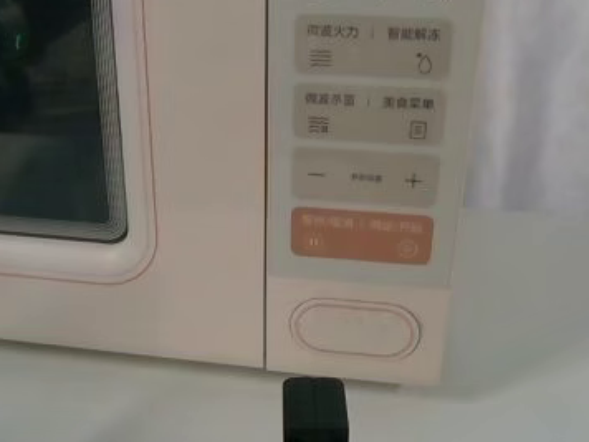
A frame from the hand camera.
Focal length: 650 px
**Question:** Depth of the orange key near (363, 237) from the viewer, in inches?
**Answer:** 10.9 inches

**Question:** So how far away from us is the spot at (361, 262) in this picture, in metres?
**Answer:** 0.282 metres

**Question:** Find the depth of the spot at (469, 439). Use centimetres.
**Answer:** 30.0 centimetres

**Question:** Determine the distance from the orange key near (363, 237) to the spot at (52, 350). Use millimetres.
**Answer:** 179 millimetres

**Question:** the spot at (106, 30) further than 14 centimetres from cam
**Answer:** Yep

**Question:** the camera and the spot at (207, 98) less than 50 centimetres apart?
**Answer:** Yep

